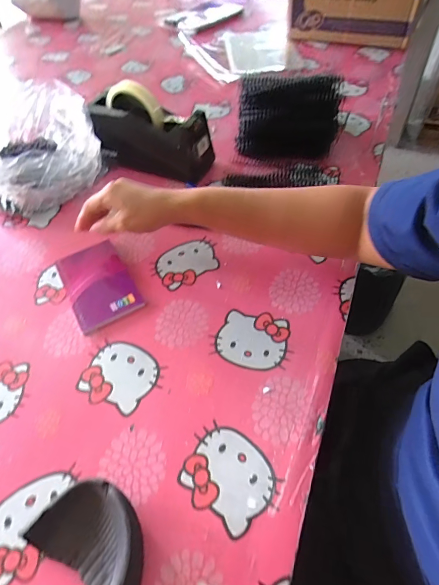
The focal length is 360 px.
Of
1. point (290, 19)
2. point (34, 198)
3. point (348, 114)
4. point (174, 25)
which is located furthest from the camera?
point (174, 25)

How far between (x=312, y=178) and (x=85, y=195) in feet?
1.176

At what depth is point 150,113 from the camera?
548 mm

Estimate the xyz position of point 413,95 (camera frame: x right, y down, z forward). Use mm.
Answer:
(1083, -1098, 2013)

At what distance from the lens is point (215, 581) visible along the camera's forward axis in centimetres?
28.4

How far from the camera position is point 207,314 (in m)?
0.436

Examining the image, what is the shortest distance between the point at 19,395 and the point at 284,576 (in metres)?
0.304

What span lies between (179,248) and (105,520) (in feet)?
1.066

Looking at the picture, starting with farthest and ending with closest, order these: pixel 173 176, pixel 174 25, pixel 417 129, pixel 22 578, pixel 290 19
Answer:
pixel 417 129
pixel 174 25
pixel 290 19
pixel 173 176
pixel 22 578

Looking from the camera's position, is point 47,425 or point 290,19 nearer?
point 47,425

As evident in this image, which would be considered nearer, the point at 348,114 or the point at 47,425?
the point at 47,425

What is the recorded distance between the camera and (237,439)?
347mm

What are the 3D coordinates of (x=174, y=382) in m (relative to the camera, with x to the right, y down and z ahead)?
(-0.048, 0.096, 0.385)

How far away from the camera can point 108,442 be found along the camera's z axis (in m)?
0.351

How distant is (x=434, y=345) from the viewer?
1280 mm

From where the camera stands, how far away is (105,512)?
0.990 ft

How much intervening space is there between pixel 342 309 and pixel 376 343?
99.6 cm

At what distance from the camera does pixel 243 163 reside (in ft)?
2.018

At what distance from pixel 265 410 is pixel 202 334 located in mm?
110

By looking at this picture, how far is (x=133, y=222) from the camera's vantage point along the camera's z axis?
0.404 metres

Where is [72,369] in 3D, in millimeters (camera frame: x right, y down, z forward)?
(-164, 85, 401)

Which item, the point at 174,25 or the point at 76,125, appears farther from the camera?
the point at 174,25

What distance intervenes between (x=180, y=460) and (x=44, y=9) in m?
1.386
